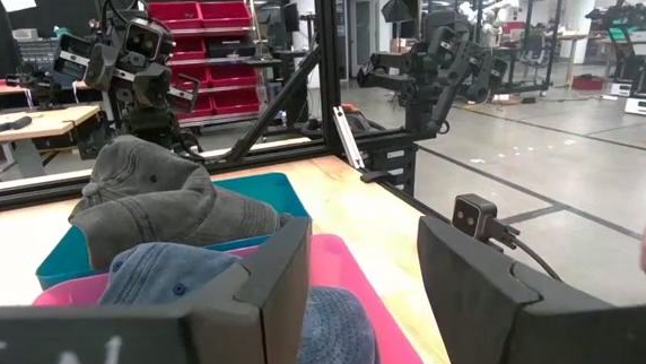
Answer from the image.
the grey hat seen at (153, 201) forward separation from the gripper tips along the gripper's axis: 21.4 centimetres
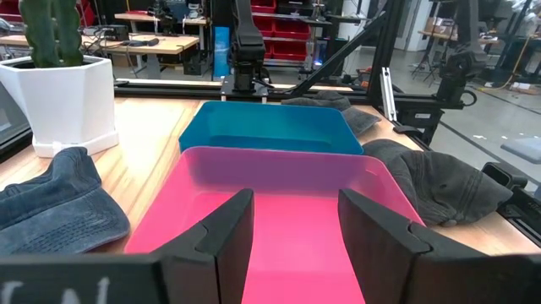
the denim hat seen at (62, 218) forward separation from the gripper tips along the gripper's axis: 13.5 centimetres
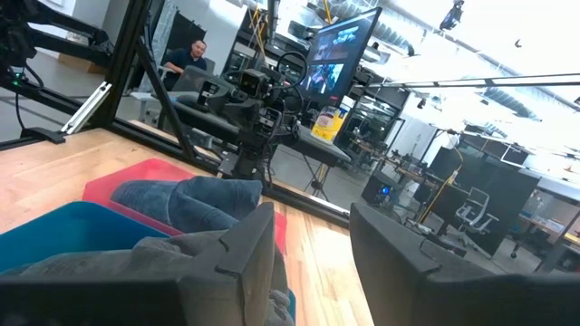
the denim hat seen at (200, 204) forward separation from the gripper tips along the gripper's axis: 24.9 centimetres
